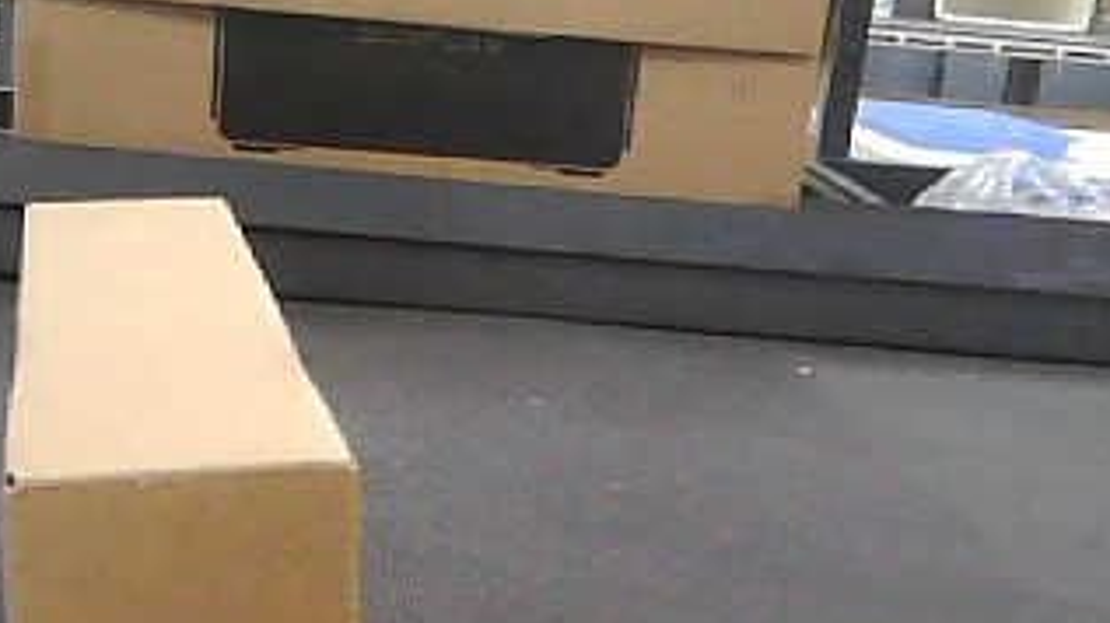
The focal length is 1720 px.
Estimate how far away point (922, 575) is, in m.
0.669
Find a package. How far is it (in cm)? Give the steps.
Location: (176, 544)
Endpoints: (5, 568), (358, 568)
Size in the image = 358 - 5 = 353 px
Real size ≈ 5.5 cm
Depth = focal length * real size / size in the image = 1720 * 5.5 / 353 = 26.8 cm
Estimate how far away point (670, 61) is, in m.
1.009
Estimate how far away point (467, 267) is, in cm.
100.2
